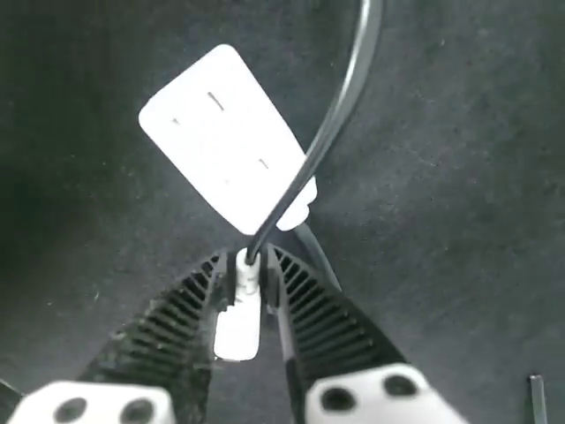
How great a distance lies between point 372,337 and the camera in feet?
0.30

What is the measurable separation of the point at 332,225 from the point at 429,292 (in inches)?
1.89

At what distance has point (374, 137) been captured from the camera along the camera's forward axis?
127 millimetres

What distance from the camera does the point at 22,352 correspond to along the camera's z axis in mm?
175

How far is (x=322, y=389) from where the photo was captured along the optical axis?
0.255 ft

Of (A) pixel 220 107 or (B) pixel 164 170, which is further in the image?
(B) pixel 164 170

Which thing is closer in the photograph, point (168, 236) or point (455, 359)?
point (168, 236)

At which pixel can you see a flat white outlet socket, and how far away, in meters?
[222,136], 0.114 meters

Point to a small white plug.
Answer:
[237, 329]

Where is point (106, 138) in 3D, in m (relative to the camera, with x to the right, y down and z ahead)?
(-0.055, -0.022, 0.129)

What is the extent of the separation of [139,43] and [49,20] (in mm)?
26

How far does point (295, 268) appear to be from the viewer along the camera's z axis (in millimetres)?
122

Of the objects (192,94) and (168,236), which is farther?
(168,236)

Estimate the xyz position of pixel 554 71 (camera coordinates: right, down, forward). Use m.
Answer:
(0.081, -0.039, 0.117)

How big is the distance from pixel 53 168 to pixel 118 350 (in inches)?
3.00

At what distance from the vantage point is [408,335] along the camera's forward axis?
0.535ft

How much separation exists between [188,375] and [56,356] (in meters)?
0.12

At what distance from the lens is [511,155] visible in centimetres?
12.8

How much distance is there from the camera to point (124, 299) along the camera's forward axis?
0.524ft
